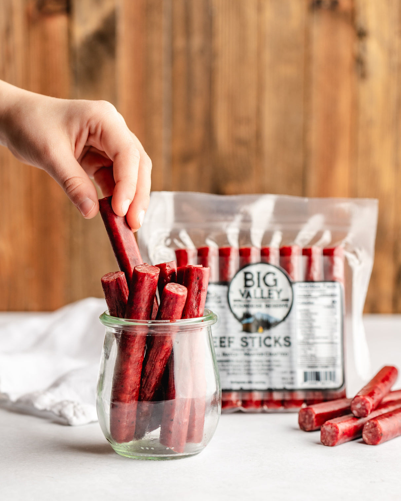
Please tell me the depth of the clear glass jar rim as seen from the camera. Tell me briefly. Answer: 0.434 m, roughly.
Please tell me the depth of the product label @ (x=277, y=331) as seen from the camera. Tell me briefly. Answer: 0.552 m, roughly.
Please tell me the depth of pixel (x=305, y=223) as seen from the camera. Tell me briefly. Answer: 0.573 m, roughly.
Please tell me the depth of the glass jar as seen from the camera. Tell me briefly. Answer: 0.439 m, roughly.
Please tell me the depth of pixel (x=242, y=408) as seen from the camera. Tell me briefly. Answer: 0.550 m, roughly.
